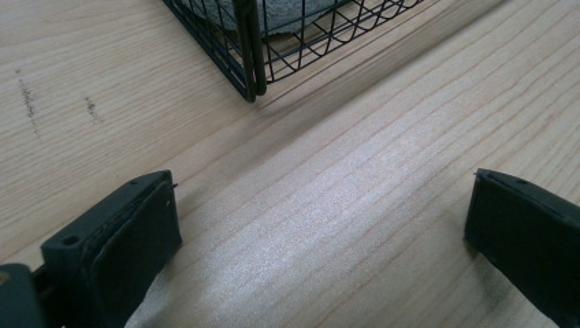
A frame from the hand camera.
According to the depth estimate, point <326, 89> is thirteen centimetres from the camera.
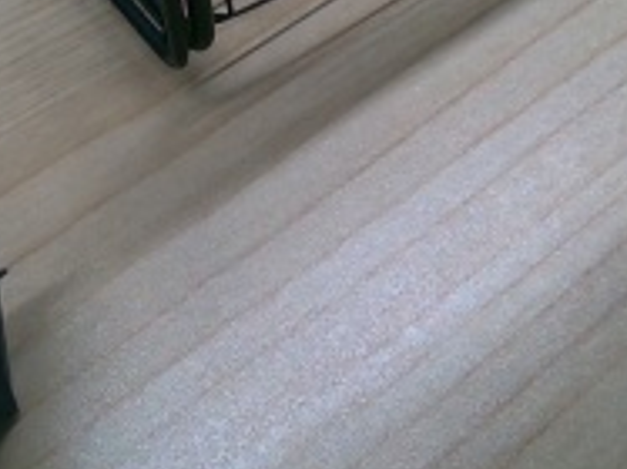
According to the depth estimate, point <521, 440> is ten centimetres from the camera.
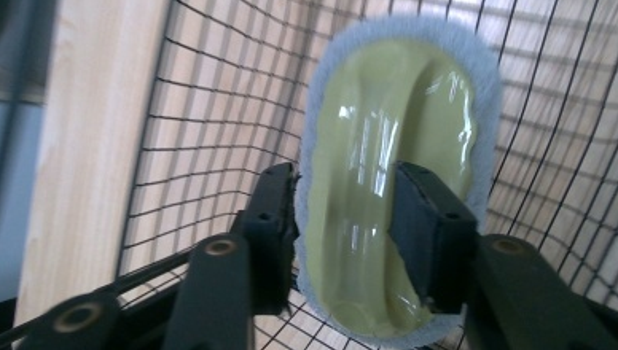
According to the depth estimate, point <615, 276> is thirteen centimetres from the camera.
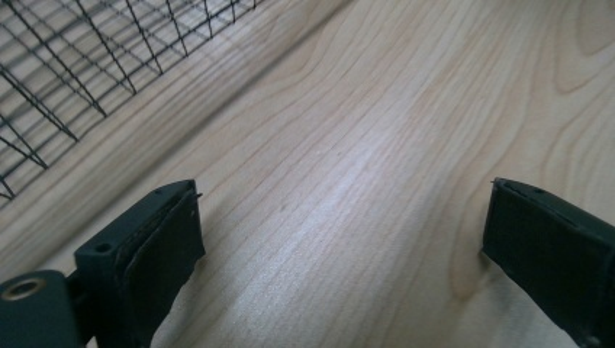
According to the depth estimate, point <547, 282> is seven centimetres from the camera.
